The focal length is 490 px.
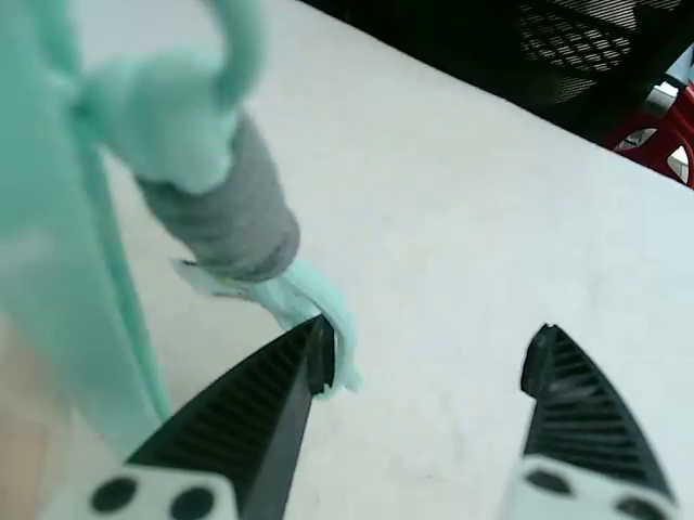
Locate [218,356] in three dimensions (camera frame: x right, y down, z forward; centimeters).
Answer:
(-6.6, 4.6, 23.1)

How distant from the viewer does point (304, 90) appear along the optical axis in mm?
344

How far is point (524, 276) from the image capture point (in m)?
0.299

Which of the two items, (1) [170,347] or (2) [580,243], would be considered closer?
(1) [170,347]

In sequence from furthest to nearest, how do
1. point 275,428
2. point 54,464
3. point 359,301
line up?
1. point 359,301
2. point 54,464
3. point 275,428

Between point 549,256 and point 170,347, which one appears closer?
point 170,347

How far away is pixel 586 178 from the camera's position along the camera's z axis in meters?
0.363

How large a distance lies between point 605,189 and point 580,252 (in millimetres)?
73

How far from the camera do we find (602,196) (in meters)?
0.356

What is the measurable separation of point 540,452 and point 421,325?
0.169 metres

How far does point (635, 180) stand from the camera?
375mm

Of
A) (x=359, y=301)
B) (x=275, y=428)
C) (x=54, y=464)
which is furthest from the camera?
(x=359, y=301)

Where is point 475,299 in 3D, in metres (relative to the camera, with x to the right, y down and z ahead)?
(0.068, 0.023, 0.282)

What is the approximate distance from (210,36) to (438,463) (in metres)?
0.321

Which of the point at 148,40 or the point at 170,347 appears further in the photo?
the point at 148,40

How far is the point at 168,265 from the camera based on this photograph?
250mm

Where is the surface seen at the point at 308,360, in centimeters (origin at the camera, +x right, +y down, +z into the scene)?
(-1.2, 2.4, 11.9)

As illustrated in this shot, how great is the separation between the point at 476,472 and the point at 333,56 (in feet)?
0.986

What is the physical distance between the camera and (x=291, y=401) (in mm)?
104

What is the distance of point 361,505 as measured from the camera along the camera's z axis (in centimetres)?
21.1

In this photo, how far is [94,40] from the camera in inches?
12.81

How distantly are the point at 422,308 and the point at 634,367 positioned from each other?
0.422 ft

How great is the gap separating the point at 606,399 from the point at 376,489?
135 mm
